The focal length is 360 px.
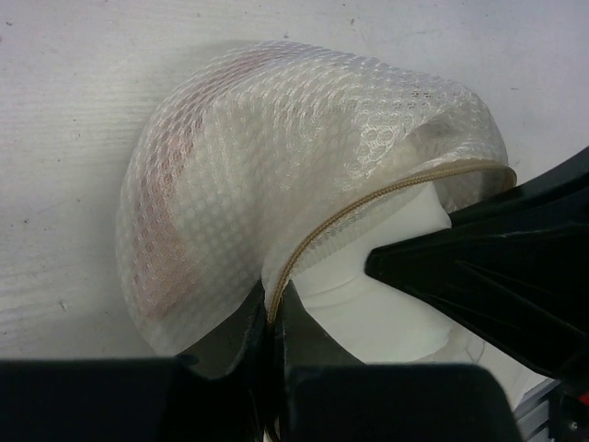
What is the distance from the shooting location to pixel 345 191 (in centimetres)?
13.0

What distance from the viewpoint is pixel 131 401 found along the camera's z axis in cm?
3.1

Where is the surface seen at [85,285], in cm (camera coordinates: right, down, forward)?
(-9.1, 2.6, 15.0)

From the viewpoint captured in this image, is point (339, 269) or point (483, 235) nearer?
point (483, 235)

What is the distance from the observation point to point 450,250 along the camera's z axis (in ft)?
0.456

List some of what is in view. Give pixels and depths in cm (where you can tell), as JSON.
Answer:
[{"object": "bra", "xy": [419, 216], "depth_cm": 14.6}, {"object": "tan zipper band", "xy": [368, 194]}]

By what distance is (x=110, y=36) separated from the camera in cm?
14.5

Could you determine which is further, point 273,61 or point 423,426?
point 273,61

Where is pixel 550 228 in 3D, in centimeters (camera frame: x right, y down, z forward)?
(8.3, 0.2, 11.8)

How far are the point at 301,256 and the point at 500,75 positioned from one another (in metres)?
0.239

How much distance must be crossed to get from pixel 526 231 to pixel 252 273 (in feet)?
0.343

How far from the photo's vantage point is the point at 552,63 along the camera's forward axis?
0.298 meters

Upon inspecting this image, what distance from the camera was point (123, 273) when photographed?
0.484 feet

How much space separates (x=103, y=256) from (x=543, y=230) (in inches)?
6.66

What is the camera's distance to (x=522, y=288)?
0.434ft

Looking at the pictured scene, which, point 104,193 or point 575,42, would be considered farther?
point 575,42

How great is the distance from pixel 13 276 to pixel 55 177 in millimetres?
42

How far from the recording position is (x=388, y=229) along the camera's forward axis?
150 millimetres
